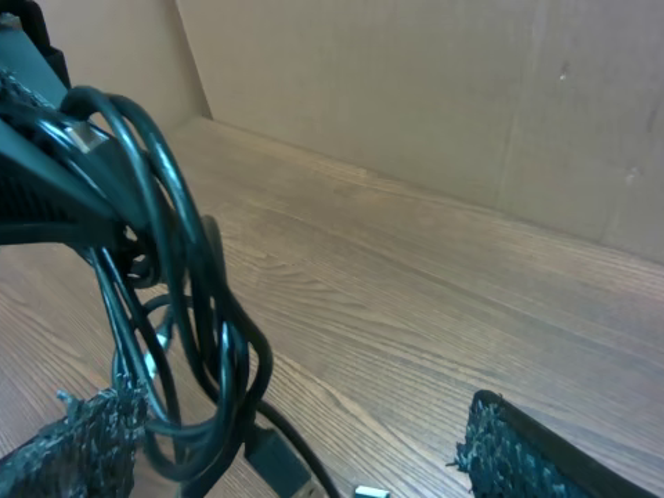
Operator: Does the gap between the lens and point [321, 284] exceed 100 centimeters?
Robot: No
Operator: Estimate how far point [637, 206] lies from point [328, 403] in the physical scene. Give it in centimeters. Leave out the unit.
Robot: 44.9
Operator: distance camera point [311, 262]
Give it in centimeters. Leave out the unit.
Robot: 67.9
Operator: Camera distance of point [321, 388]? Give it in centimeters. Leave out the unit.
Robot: 53.6
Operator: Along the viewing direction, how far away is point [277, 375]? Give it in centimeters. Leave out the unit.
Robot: 55.3
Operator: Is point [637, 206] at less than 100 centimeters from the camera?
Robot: Yes
